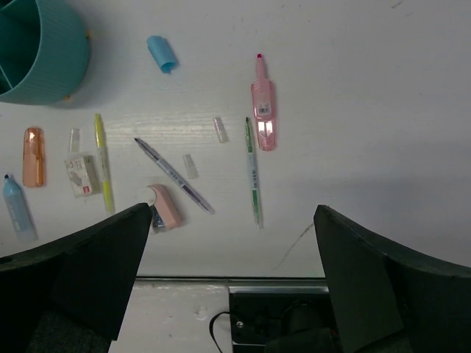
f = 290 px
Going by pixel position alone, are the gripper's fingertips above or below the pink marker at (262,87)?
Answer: below
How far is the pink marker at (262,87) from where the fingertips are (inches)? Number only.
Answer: 9.5
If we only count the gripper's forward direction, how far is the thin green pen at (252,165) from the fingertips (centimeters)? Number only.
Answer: 16.8
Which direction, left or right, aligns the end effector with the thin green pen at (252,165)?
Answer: right
